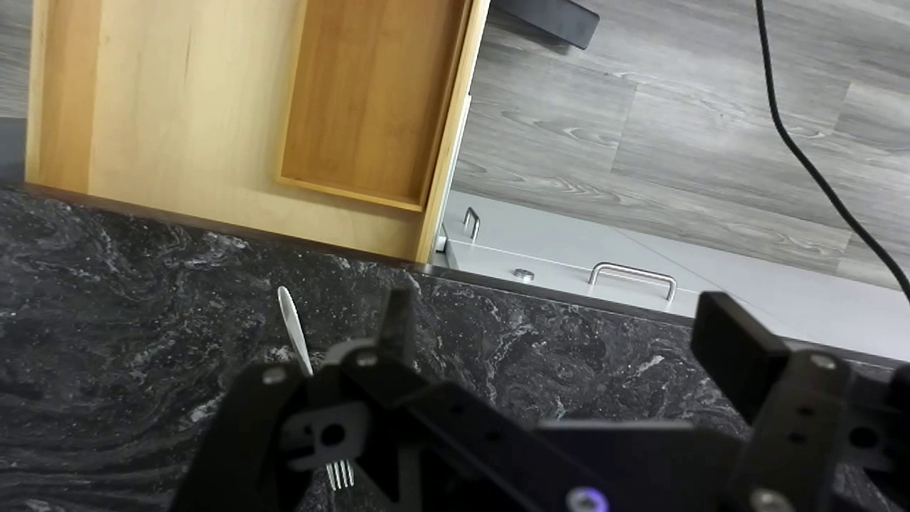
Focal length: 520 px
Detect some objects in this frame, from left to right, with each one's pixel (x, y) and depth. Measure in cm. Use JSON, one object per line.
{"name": "wooden drawer", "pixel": [323, 121], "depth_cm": 56.1}
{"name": "silver fork", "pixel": [340, 473], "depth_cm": 49.8}
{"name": "wooden tray", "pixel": [374, 80], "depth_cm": 55.5}

